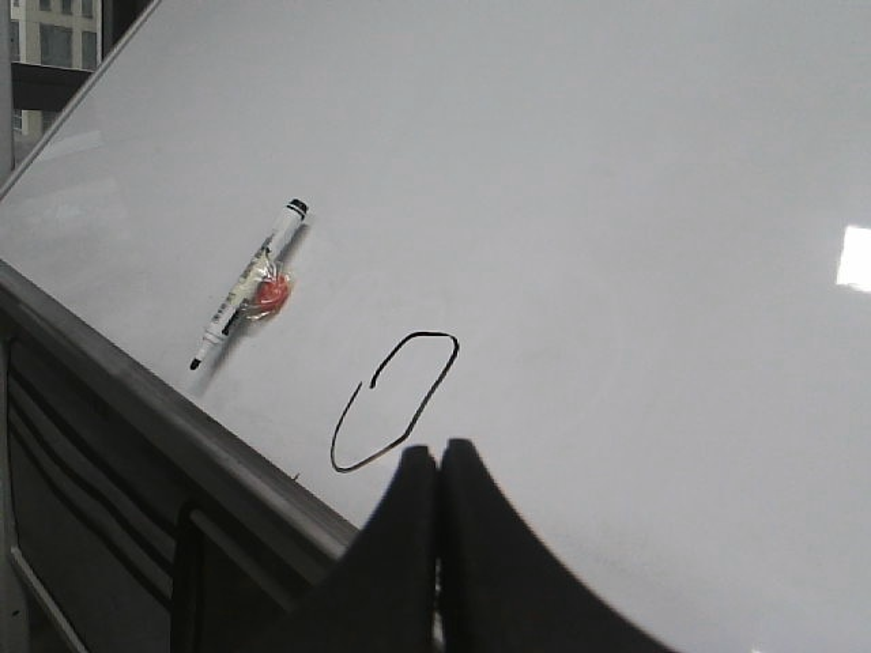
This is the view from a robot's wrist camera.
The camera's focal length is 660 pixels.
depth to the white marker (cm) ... 47.2
